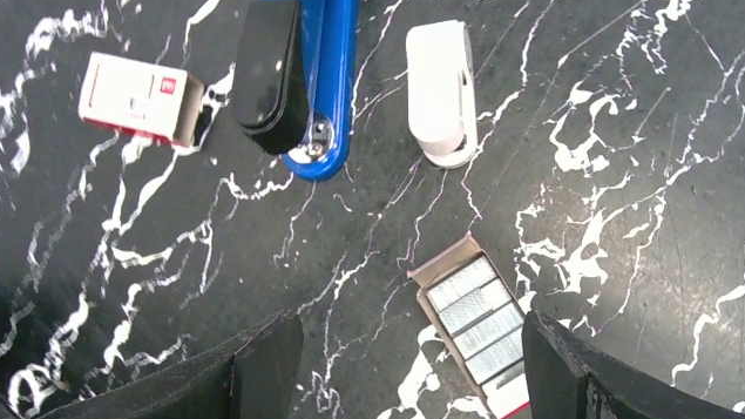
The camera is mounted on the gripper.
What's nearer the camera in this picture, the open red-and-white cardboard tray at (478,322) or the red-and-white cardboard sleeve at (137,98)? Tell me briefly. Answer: That would be the open red-and-white cardboard tray.
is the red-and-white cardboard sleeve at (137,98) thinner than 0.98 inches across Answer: No.
